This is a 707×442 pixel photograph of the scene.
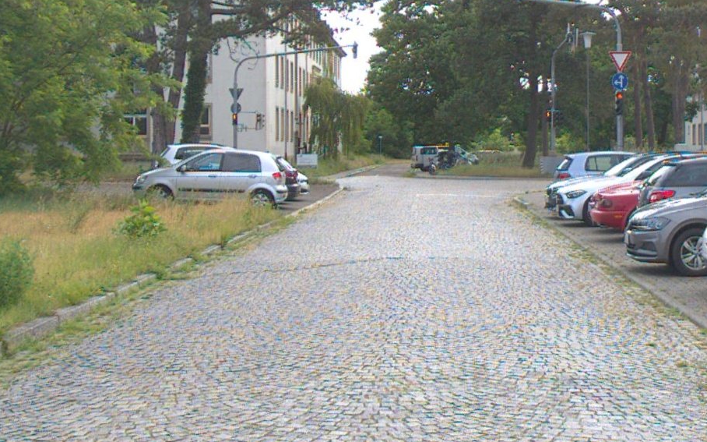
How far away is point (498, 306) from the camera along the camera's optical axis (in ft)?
40.8

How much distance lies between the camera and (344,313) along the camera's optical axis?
12.0 metres

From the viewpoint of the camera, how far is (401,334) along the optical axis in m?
10.5

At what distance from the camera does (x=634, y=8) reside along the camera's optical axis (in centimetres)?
6341

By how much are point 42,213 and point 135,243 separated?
992 cm

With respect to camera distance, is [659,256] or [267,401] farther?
[659,256]

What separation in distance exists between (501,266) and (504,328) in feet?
19.9

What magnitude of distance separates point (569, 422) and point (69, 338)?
18.2 ft

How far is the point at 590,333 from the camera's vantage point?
1057 cm

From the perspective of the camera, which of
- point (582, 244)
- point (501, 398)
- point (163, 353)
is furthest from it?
point (582, 244)

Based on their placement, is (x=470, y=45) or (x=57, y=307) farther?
(x=470, y=45)

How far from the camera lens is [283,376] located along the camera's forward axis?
8.87 meters

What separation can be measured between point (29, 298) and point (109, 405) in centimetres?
422

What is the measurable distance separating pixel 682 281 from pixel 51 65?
59.7ft

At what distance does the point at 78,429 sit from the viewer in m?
7.45

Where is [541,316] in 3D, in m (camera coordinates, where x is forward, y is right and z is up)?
(11.59, 1.74, -0.84)

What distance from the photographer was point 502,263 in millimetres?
17132

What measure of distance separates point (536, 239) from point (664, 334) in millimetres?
11055

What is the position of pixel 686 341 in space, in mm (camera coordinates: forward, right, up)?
(10673, 2860, -990)

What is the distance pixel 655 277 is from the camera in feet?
51.5

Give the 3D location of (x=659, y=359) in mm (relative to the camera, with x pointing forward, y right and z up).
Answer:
(9491, 2331, -1011)

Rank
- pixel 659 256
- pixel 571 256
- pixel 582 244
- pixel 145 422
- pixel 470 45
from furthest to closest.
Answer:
pixel 470 45
pixel 582 244
pixel 571 256
pixel 659 256
pixel 145 422

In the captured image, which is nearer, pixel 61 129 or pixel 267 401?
pixel 267 401
